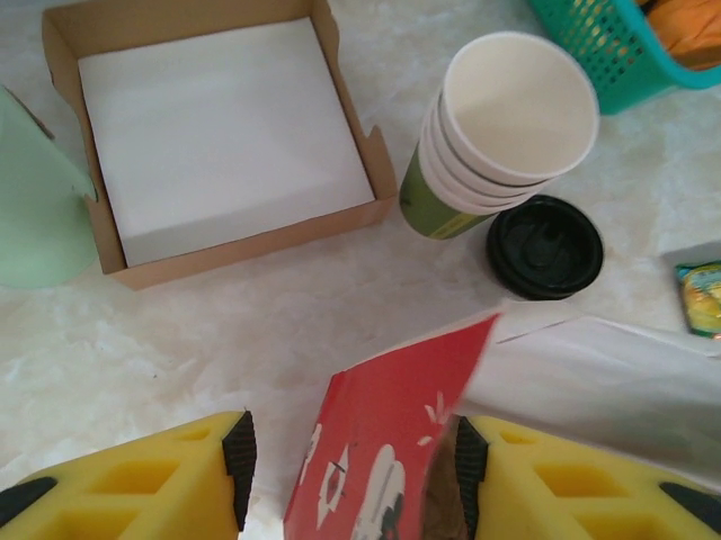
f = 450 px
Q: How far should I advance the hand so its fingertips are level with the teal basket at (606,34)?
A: around 355 mm
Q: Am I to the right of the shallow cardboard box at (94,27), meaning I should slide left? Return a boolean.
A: true
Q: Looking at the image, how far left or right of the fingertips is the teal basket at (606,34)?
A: 211 mm to the right
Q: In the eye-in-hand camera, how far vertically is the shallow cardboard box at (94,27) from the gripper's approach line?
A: 95 mm up
